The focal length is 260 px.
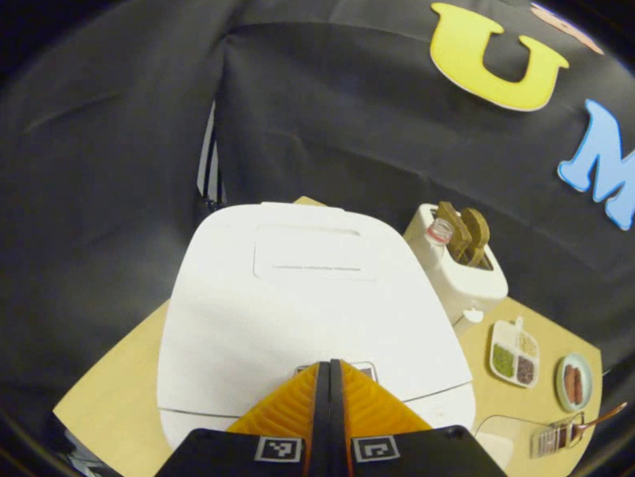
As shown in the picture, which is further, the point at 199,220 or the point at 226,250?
the point at 199,220

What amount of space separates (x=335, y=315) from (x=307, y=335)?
3.1 centimetres

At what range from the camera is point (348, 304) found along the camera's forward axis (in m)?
0.207

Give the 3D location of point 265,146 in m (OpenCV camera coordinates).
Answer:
(-0.161, -0.322, 0.731)

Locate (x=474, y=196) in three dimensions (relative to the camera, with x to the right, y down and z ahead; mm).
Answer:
(404, -134, 571)

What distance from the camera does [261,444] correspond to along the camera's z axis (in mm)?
58

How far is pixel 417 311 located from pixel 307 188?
0.631 meters

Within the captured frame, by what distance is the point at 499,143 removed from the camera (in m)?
0.459

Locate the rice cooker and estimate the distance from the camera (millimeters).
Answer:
(303, 303), 203 millimeters

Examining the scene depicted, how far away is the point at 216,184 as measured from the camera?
88.5 centimetres

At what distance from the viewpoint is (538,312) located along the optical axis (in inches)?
25.08

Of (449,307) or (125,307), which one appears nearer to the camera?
(449,307)

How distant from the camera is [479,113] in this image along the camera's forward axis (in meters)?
0.440

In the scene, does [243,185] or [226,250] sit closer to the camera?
[226,250]

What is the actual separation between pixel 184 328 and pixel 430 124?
636mm

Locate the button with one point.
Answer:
[368, 370]

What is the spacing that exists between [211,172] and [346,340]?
0.844m

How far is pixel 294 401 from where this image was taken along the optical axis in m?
0.097

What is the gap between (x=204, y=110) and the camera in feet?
2.111

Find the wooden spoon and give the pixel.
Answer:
(597, 416)
